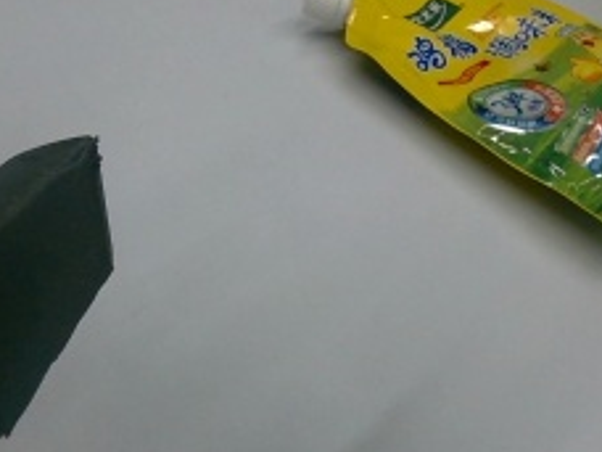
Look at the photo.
- the yellow sauce pouch at 542,83 z distance from camera: 0.254 meters.
- more distant of the spot at pixel 112,120 / the spot at pixel 545,278: The spot at pixel 112,120.
- viewer distance to the spot at pixel 368,22: 0.276 meters.
- the spot at pixel 500,91 observed depth: 0.255 meters.
- camera-to-spot at pixel 355,350 distance: 0.179 meters.
- viewer distance to the spot at pixel 38,80: 0.248 meters.
- the spot at pixel 576,141 z-depth: 0.226 meters.
